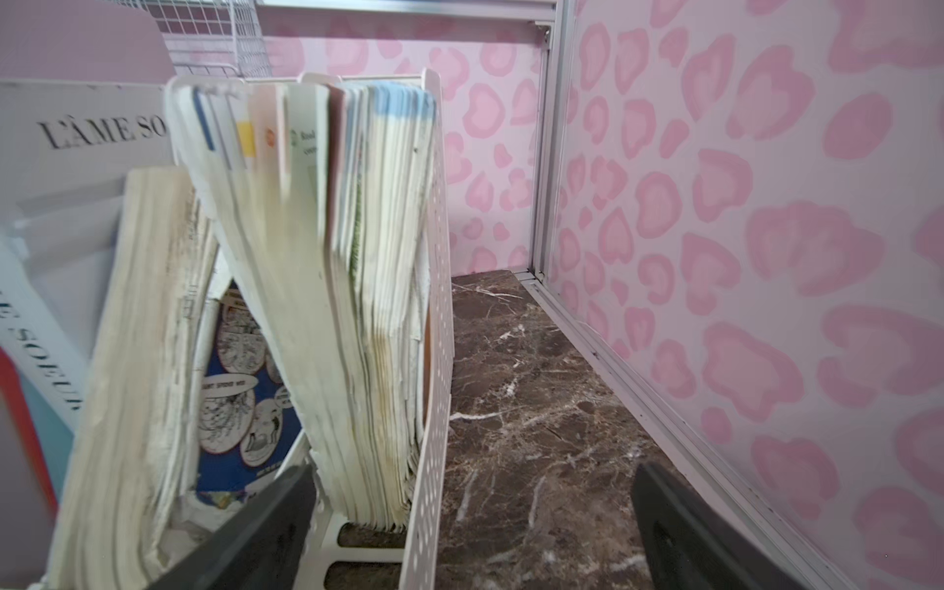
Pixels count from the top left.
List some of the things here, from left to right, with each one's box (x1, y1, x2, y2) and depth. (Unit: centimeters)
- book: [47, 167, 217, 590], 14.8 cm
- blue comic book: [196, 282, 301, 509], 20.1 cm

